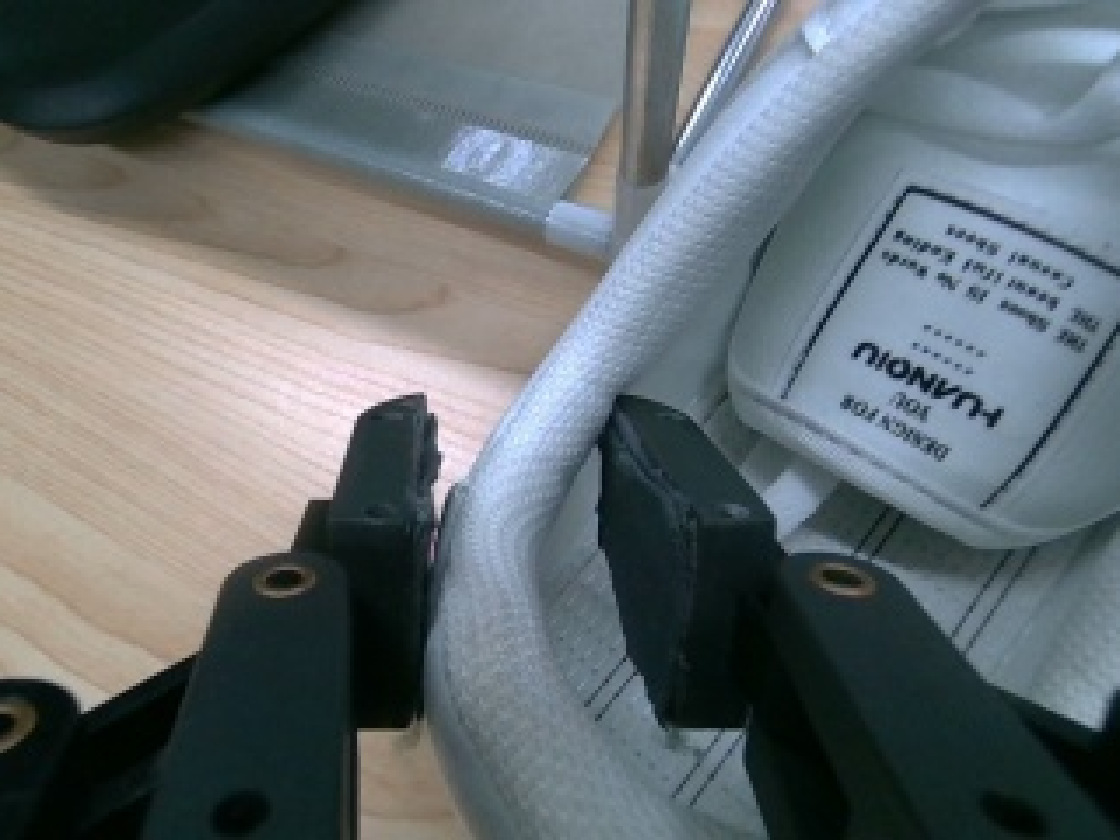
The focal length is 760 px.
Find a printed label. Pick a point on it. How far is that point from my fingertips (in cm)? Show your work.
Where the fingertips would meet: pixel (516, 463), depth ~ 11.2 cm
Printed label: pixel (974, 316), depth ~ 10.7 cm
Ahead = object depth - fingertip depth = 10.7 - 11.2 = -0.5 cm
Right of the fingertips ~ 6.4 cm
Down from the fingertips ~ -2.1 cm
Total distance = sqrt(ahead**2 + right**2 + down**2) = sqrt((-0.5)**2 + 6.4**2 + (-2.1)**2) = 6.8 cm
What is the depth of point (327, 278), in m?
0.207
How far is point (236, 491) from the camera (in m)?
0.189
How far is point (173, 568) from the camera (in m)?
0.185
